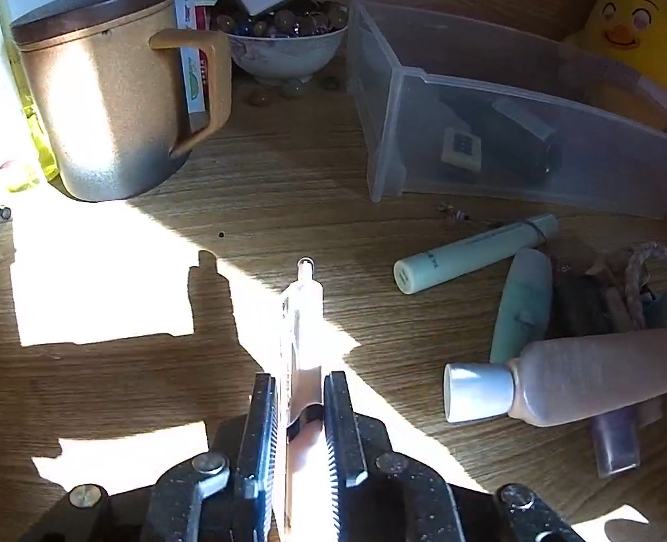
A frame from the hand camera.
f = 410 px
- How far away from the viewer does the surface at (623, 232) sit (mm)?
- It's 230 mm away.
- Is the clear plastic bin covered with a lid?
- No, the clear plastic bin is open at the top.
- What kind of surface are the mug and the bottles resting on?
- They are on a brown surface with a wood grain, partly lit by bright sunlight.
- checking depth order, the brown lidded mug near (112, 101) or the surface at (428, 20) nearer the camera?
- Closer: the brown lidded mug near (112, 101)
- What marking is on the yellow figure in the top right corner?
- It has a smiling face with eyes and an orange-red mouth.
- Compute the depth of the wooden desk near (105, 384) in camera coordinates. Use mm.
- 138 mm.
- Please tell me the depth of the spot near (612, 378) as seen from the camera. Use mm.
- It's 123 mm away.
